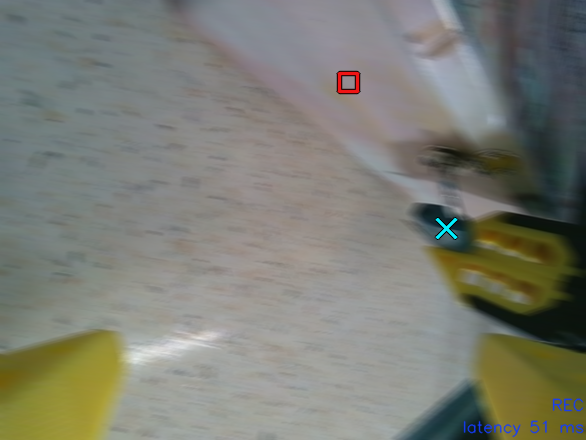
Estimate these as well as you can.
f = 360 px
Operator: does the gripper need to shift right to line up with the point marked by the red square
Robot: yes
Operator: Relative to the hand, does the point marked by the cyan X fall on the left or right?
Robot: right
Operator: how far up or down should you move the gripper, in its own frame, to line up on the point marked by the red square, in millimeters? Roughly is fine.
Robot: up: 59
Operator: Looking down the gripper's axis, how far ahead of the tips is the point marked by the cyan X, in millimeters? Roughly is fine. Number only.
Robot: 77
